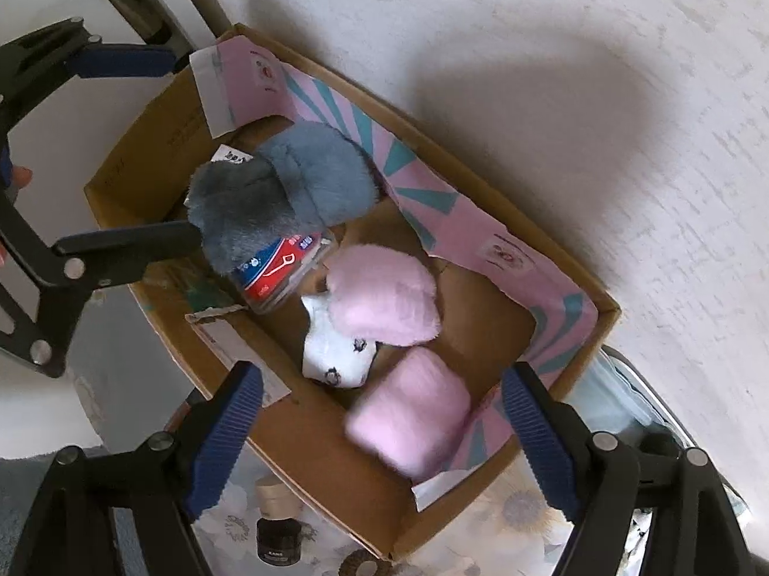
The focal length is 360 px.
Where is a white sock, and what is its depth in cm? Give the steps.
Pixel: (336, 356)
Opposite edges: (305, 340), (370, 340)
Apparent size = 370 - 305 = 65 px
True size ≈ 4.1 cm
Distance = focal length * true size / apparent size = 360 * 4.1 / 65 = 22.7 cm
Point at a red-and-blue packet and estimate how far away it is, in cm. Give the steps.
Pixel: (279, 271)
Opposite edges: (243, 298), (326, 236)
Apparent size = sqrt((326 - 243)^2 + (298 - 236)^2) = 104 px
True size ≈ 7.5 cm
Distance = focal length * true size / apparent size = 360 * 7.5 / 104 = 26.0 cm
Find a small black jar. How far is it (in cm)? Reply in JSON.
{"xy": [274, 540], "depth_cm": 20.3}
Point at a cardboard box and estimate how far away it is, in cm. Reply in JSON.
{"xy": [286, 434], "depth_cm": 16.8}
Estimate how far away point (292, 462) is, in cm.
15.2
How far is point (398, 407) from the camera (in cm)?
19.6
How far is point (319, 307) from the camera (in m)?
0.224
